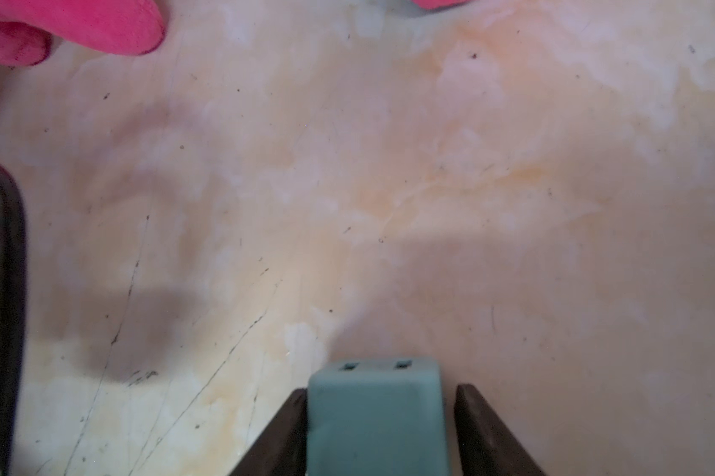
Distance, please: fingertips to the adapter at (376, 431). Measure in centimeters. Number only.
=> 1.6
